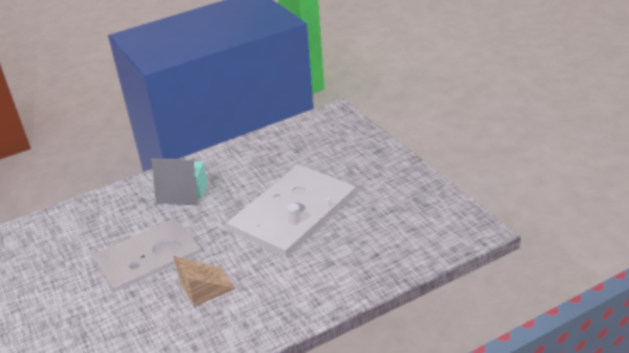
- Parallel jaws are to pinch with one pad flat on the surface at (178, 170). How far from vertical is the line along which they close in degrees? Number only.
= 71
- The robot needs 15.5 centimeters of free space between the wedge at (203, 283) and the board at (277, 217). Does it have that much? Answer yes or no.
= no
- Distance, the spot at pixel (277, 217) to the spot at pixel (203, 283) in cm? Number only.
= 20.5
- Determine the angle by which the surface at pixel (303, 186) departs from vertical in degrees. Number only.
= 86
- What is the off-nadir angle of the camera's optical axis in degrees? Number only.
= 54
